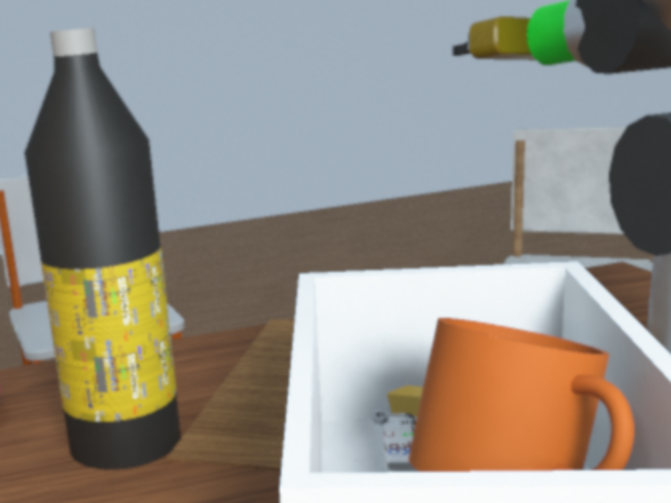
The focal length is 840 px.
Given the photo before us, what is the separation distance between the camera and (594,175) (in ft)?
8.494

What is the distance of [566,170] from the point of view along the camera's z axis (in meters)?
2.608

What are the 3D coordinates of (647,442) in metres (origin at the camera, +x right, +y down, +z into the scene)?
(0.165, 0.103, 0.475)

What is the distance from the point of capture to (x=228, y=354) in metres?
0.802

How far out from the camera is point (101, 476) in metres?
0.588

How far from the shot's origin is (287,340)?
82.9 centimetres

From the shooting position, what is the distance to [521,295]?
2.072 ft

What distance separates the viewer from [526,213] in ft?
8.782

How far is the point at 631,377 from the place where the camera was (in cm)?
49.7

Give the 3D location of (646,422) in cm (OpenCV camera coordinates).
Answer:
(16.5, 9.2, 47.7)

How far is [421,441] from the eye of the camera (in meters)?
0.473
